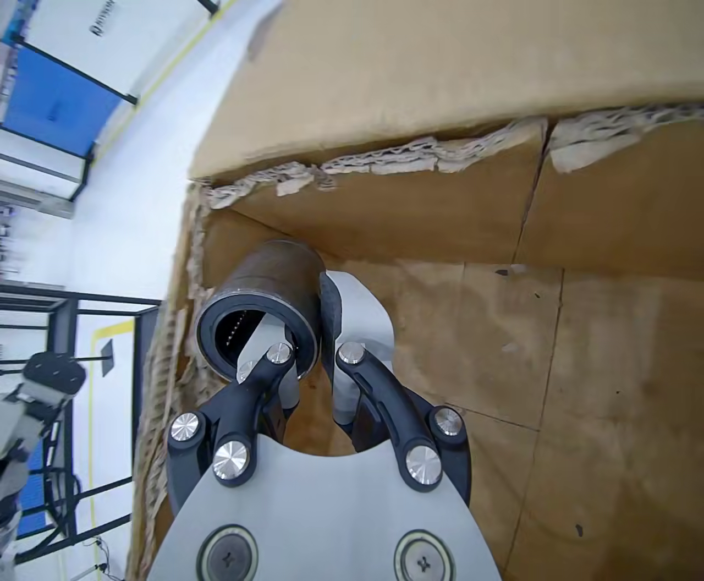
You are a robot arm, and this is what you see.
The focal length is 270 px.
Am I right that the point at (77, 83) is closer to the camera than the point at (149, 237), or not? (yes/no)
Answer:
no
Quick one: depth of the point at (155, 29)? [feet] Tell me briefly.
Answer:
7.0 ft from the camera.
depth of the point at (83, 191)
[feet] Tell me briefly.
Answer:
About 10.8 ft from the camera.
Which lies at a shorter distance from the camera: the point at (223, 51) or the point at (130, 87)? Answer in a sentence.
Answer:
The point at (223, 51) is in front.
What's the depth to the point at (95, 69)? [feet] Tell me briefly.
Answer:
Roughly 7.8 ft from the viewpoint.
In three-dimensional space, how far apart are the point at (149, 237) and the point at (130, 87)? [feet] Tell me briefly.
Answer:
approx 6.1 ft
